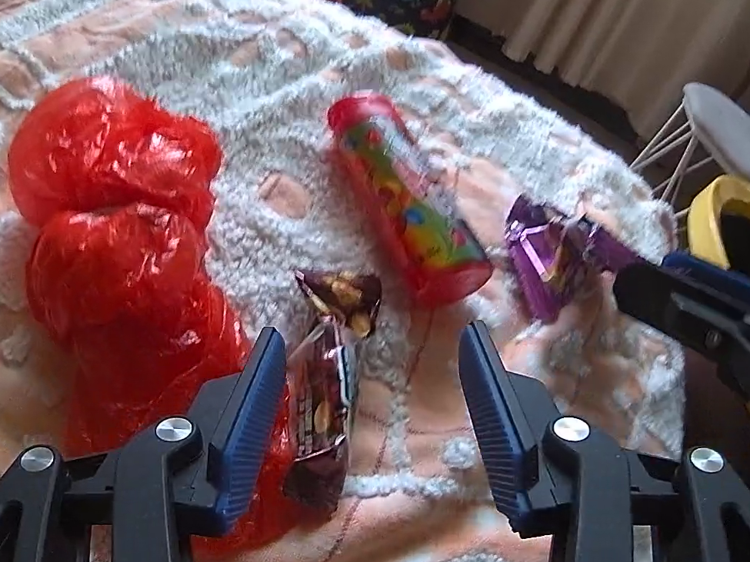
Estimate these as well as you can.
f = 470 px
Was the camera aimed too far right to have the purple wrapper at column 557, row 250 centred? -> No
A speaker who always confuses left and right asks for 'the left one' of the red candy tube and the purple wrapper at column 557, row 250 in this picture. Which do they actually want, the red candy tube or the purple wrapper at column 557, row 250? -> The purple wrapper
